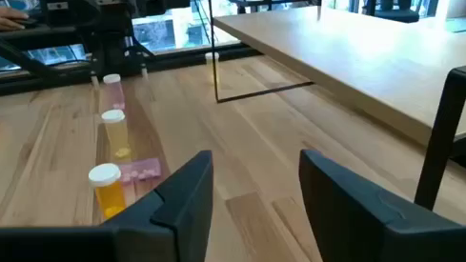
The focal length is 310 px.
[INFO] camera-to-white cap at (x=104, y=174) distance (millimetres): 273
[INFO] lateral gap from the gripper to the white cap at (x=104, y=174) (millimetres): left by 124
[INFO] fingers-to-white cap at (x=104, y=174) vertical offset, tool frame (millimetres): down by 95
